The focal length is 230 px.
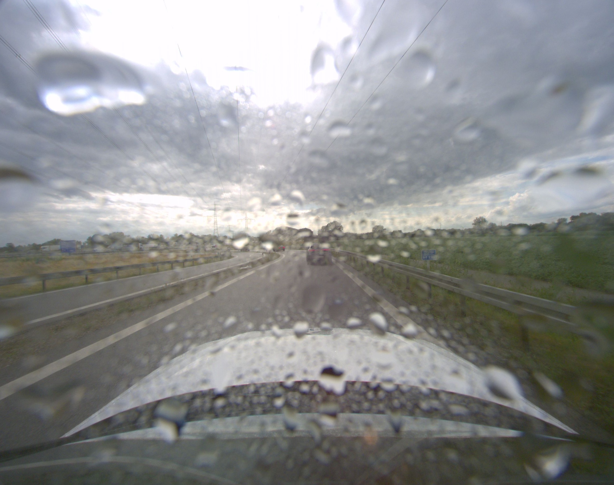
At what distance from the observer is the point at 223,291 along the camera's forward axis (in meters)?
7.44

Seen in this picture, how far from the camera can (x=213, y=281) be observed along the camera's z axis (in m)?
9.95

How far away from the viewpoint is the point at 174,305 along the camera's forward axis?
577 cm

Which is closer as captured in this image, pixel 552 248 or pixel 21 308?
pixel 21 308

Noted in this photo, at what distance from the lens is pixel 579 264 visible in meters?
19.7

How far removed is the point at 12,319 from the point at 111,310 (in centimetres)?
200

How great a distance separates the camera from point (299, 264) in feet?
53.1

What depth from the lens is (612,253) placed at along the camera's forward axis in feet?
94.4

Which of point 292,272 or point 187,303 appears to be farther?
point 292,272

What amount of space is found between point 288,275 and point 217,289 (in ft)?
12.6

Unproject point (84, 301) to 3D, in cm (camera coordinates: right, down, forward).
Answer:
(-698, 184, 708)

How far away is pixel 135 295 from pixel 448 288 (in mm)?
9368

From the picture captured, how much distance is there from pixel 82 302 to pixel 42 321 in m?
1.83

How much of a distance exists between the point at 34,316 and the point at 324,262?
41.1ft

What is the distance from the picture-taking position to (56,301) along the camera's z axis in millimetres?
7668

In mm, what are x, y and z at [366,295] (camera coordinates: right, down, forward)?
(1587, 1566, 6658)

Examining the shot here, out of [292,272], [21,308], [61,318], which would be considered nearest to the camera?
[61,318]

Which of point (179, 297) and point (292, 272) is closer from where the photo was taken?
point (179, 297)

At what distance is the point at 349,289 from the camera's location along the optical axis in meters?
7.26

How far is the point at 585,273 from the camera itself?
15.5 metres

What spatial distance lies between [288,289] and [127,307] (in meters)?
4.26

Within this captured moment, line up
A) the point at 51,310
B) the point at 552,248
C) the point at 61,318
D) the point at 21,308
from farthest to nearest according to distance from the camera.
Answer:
the point at 552,248 > the point at 21,308 > the point at 51,310 > the point at 61,318

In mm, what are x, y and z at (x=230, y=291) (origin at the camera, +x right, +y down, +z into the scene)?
(-2545, 1571, 7227)
